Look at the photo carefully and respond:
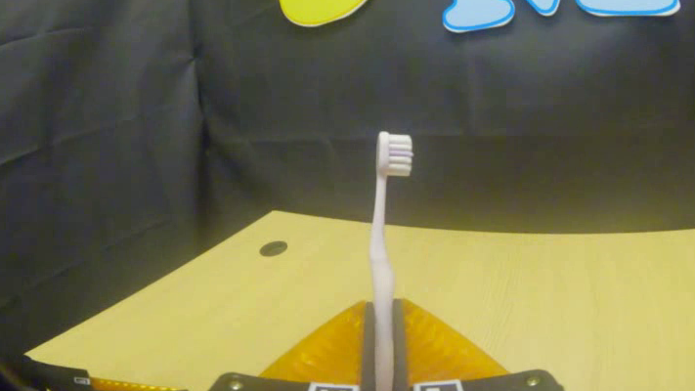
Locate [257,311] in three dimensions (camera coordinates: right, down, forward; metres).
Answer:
(-0.130, 0.186, 0.405)

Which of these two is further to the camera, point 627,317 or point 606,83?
point 606,83

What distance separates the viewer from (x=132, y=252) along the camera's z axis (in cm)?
71.0

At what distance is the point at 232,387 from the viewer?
0.072m

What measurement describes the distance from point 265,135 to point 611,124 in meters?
0.694

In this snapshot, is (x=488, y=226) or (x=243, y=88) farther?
(x=243, y=88)

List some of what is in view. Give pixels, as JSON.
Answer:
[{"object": "toothbrush", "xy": [381, 238]}]

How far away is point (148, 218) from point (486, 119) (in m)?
0.868

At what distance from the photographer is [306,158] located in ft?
2.214

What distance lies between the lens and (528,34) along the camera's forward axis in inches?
12.68

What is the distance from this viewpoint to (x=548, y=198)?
0.415 meters

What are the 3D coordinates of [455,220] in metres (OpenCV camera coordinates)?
(0.190, 0.053, 0.534)

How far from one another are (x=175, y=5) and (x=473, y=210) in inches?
39.84

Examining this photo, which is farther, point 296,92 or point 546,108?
point 296,92

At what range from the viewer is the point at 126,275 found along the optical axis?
65.6cm

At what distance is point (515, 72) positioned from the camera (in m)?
0.362

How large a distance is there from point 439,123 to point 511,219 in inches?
8.61

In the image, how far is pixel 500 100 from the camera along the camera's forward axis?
1.296 ft
